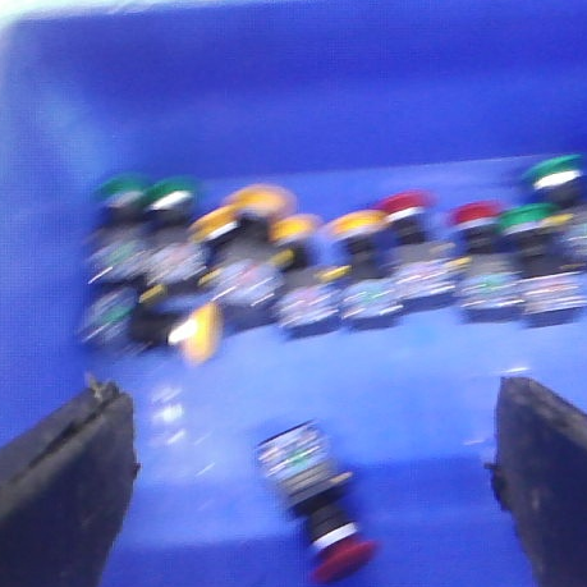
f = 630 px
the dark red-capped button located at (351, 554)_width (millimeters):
18
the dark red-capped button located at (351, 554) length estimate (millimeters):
37
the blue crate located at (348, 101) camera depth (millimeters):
407
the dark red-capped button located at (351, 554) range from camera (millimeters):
335
